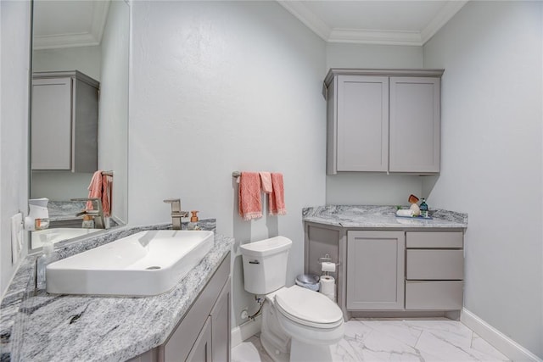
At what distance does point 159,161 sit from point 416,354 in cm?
212

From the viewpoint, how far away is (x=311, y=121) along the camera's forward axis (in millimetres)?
2404

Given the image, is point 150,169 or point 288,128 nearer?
point 150,169

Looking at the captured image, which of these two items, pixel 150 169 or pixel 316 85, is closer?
pixel 150 169

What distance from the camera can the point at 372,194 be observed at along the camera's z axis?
2.62 metres

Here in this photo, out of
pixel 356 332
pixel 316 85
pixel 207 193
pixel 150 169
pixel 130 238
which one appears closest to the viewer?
pixel 130 238

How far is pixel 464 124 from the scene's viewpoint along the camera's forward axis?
6.83ft

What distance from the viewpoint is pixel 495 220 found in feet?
5.83

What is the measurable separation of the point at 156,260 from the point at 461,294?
2.36 metres

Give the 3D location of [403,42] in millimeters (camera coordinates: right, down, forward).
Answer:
(1413, -1481, 2617)

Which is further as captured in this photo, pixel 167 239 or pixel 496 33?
pixel 496 33

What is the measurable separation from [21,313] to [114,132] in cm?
84

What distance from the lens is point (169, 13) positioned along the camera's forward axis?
143 cm

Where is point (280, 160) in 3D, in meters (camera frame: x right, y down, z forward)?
(0.08, -0.17, 2.09)

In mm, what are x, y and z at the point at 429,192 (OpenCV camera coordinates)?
(1612, 112, 2490)

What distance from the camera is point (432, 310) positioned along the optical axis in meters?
2.07

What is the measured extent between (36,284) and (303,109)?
2123mm

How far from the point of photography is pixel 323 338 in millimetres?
1341

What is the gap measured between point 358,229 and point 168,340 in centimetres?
174

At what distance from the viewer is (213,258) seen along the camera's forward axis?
3.55 ft

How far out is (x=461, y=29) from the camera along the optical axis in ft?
7.01

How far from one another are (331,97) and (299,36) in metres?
0.63

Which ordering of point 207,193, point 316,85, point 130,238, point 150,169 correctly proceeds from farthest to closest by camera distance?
point 316,85
point 207,193
point 150,169
point 130,238
